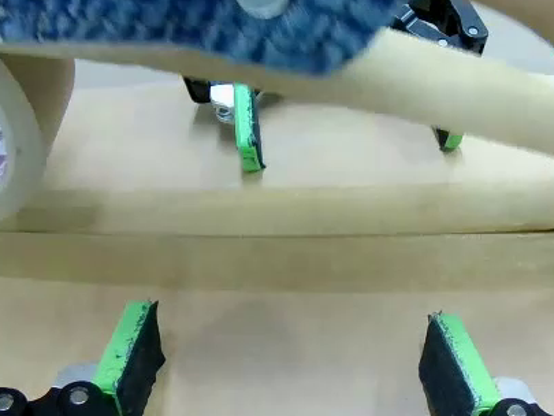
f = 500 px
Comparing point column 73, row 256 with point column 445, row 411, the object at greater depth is point column 73, row 256.
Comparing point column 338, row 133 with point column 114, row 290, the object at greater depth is point column 338, row 133.
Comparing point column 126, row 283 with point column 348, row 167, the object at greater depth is point column 348, row 167.
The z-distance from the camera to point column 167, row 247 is 19.2 centimeters.
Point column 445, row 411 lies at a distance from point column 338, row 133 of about 15.0 centimeters.
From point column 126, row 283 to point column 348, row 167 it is 10.5 centimeters.
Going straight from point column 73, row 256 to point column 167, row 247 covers 4.1 centimeters.
